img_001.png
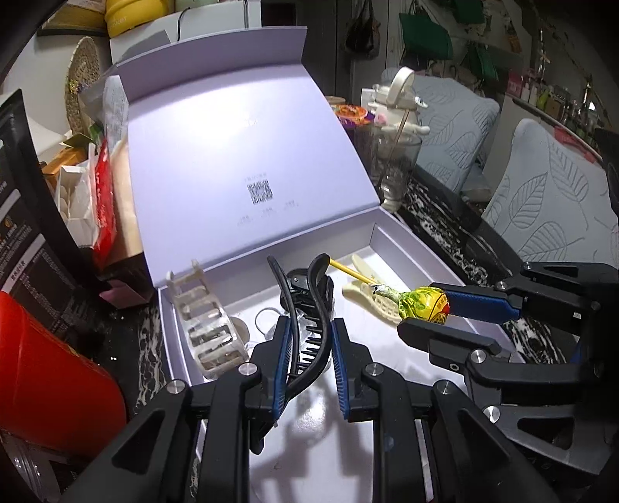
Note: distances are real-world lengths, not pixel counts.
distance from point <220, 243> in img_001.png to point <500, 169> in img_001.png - 177 centimeters
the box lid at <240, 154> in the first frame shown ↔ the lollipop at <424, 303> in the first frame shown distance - 19 centimeters
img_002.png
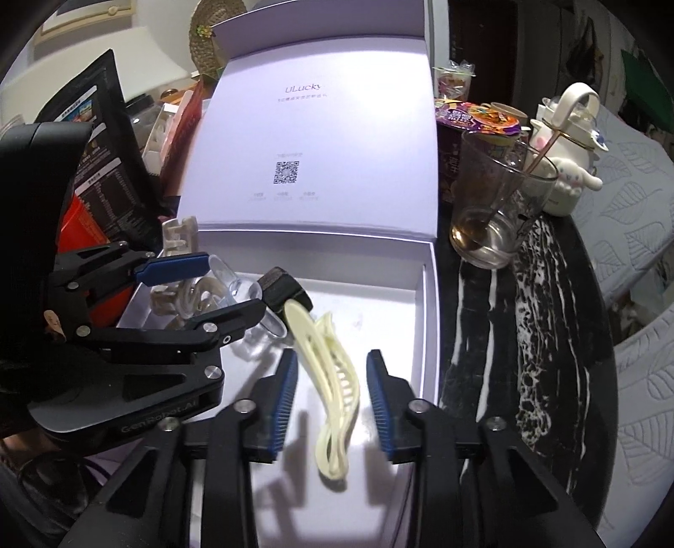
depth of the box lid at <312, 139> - 18 centimeters
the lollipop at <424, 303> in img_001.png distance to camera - 11 centimeters
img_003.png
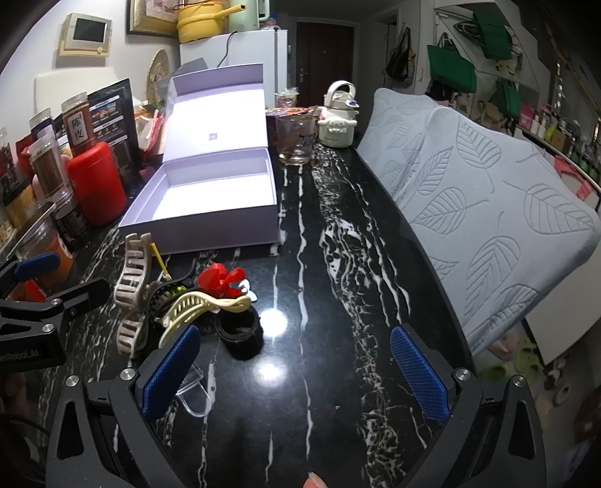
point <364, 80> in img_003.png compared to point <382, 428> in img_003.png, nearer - point <382, 428> in img_003.png
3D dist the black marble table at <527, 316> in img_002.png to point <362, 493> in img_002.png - 19 centimeters
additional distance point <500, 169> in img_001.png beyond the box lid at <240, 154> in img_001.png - 93 centimeters
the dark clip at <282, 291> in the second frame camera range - 17 centimeters
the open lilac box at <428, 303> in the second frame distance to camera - 16 centimeters
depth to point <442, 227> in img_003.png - 38 centimeters
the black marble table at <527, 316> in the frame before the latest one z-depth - 18 centimeters
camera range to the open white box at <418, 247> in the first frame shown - 20 centimeters
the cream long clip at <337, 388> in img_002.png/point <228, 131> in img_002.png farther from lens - point <228, 131> in img_002.png
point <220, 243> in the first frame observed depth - 18 centimeters
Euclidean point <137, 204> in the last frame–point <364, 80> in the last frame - 369 centimeters
